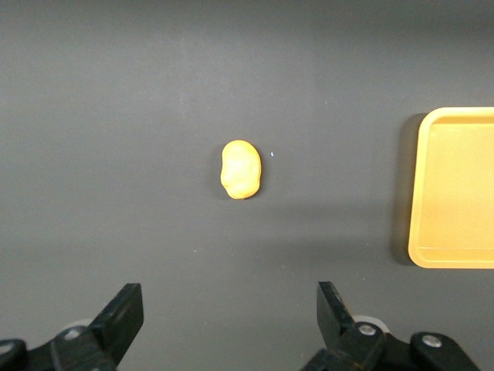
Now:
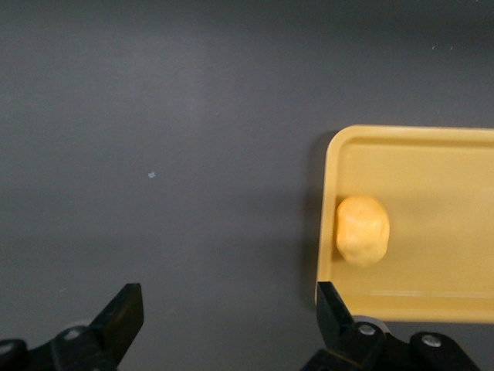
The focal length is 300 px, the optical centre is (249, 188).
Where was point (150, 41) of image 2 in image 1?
[274, 46]
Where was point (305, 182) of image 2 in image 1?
[396, 157]
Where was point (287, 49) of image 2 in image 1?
[384, 49]
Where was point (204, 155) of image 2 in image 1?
[315, 137]
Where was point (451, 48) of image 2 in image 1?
out of view
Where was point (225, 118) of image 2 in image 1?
[332, 107]
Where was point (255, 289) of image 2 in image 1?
[353, 248]
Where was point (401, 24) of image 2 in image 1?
[481, 23]
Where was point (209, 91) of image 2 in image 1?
[320, 85]
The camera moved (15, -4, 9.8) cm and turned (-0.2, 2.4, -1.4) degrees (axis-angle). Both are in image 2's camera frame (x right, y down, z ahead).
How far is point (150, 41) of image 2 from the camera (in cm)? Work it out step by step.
Same point in image 1: (274, 46)
Lens distortion: small
With the camera's turn undone = (274, 46) rotated by (0.2, -2.4, 1.4) degrees = (265, 46)
Shift in x = 265 - 150 = 115 px
Pixels from centre = 265 - 249 = 16 px
Depth = (focal length · move right - pixels from centre · move ahead) / shift = (300 · 15 - 16 · 9.8) / 115 = (4500 - 156.8) / 115 = 4343.2 / 115 = 37.8 cm
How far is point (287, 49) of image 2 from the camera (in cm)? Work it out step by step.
Same point in image 1: (384, 49)
Lens distortion: small
With the camera's turn undone = (384, 49) rotated by (0.2, -2.4, 1.4) degrees = (373, 53)
Shift in x = 373 - 287 = 86 px
Pixels from centre = 373 - 249 = 124 px
Depth = (focal length · move right - pixels from centre · move ahead) / shift = (300 · 15 - 124 · 9.8) / 86 = (4500 - 1215.2) / 86 = 3284.8 / 86 = 38.2 cm
